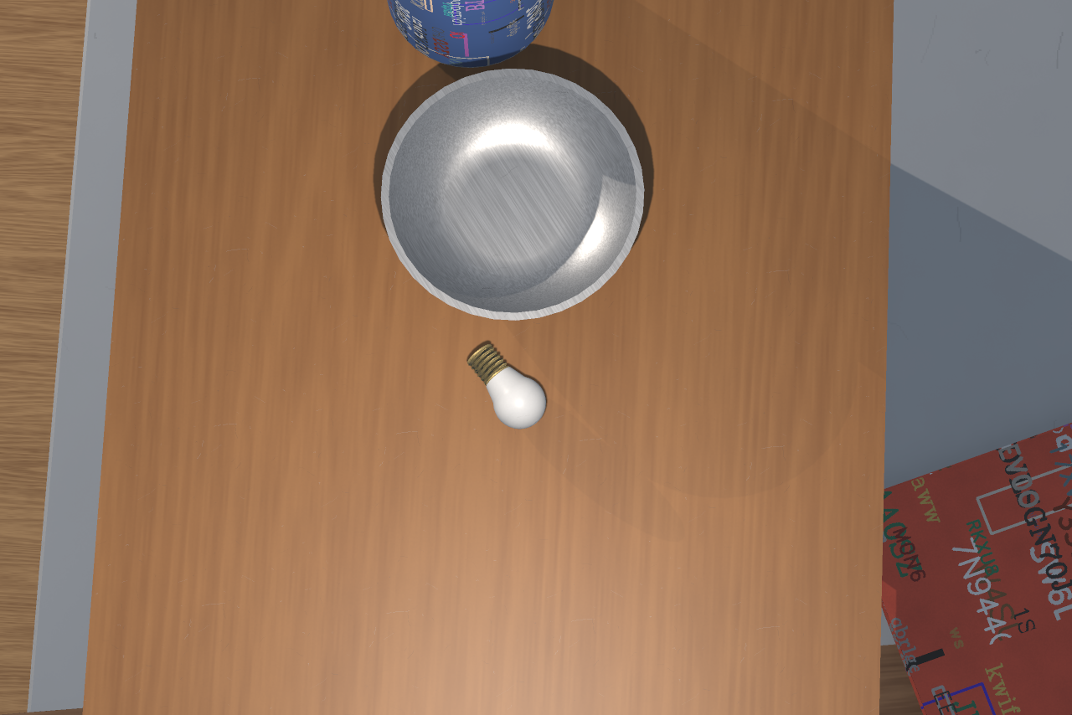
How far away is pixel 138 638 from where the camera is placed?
1.350m

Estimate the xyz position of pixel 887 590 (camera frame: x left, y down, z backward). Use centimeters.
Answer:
(-17.1, 11.3, -174.7)

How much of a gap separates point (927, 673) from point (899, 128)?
281 mm

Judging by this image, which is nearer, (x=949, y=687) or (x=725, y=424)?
(x=725, y=424)

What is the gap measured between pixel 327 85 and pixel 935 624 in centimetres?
49.6

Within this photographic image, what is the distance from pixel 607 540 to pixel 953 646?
1.400 feet

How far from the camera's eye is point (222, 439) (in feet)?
4.490

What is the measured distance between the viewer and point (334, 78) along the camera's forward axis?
1.404m

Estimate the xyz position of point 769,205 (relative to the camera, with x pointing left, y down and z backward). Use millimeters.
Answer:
(-90, -59, -1390)

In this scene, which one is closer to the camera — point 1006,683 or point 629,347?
point 629,347

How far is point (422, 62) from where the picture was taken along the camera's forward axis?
1.406 metres

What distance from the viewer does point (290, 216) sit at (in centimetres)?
139.0

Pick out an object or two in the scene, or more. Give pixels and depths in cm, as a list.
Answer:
- bowl (512, 194): 138.8 cm

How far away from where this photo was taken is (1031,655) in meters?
1.738

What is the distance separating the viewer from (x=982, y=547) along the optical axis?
1752 mm

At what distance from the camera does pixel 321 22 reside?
1.410 m

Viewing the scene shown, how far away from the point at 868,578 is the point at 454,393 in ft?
0.566
